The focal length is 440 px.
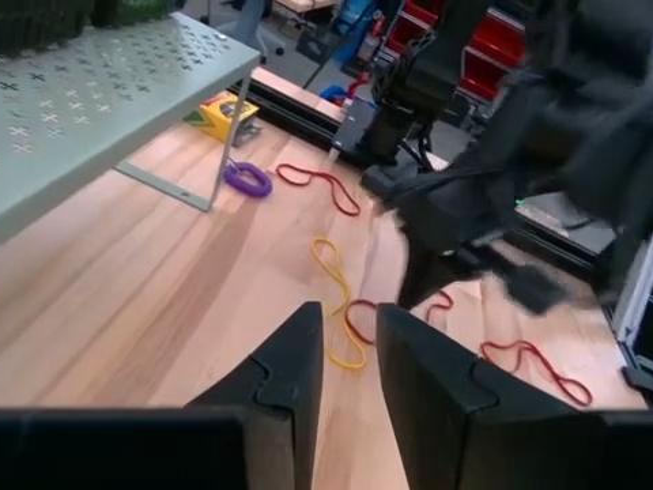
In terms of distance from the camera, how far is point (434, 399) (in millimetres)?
69

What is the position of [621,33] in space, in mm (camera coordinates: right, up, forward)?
(178, 128, 271)

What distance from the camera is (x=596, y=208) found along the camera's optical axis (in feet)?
0.810

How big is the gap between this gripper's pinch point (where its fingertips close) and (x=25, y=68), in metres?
0.179

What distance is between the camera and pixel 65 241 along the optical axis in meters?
0.313

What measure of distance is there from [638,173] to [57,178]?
280 mm

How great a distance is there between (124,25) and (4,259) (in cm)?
17.0

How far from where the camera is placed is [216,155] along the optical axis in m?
0.480

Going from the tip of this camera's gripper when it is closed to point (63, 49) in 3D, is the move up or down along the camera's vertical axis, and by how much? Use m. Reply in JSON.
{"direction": "up", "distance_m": 0.114}

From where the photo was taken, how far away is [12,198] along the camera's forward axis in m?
0.129

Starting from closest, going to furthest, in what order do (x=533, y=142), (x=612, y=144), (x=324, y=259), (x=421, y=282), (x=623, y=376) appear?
(x=612, y=144) → (x=533, y=142) → (x=421, y=282) → (x=324, y=259) → (x=623, y=376)

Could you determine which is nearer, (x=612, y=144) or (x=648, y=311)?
(x=612, y=144)

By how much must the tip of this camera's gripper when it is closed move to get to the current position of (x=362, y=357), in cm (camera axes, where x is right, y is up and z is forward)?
(2.2, -6.9, 24.0)

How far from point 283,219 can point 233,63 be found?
0.185 metres

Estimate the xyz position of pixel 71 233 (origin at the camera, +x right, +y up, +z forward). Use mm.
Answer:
(-190, 9, 320)

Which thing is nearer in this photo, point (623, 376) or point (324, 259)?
point (324, 259)

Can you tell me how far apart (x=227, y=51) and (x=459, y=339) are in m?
0.317

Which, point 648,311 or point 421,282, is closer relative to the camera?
point 421,282

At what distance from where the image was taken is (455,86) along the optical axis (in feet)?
1.696

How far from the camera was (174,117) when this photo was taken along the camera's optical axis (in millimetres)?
218

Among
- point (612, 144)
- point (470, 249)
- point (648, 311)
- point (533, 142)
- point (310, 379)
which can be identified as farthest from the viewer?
point (648, 311)

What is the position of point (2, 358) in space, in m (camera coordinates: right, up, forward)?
(-0.180, -0.063, 0.236)

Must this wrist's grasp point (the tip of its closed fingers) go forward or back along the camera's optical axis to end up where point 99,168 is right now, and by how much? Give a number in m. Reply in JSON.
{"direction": "forward", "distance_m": 0.057}

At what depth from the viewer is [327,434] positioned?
0.286 metres

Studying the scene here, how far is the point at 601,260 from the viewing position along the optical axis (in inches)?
24.65

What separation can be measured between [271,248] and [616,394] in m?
0.385

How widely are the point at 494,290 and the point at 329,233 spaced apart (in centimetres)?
20.7
